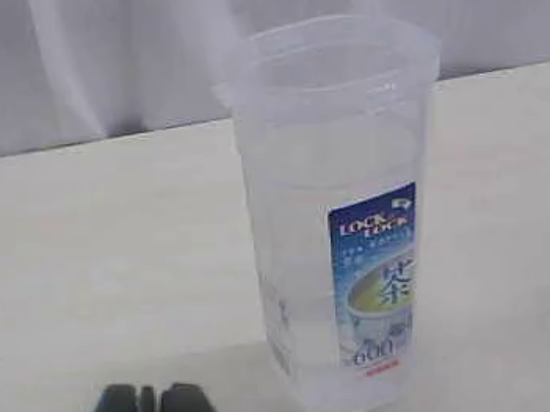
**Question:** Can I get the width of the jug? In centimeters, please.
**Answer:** about 6.8 cm

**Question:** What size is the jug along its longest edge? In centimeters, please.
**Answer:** about 17.6 cm

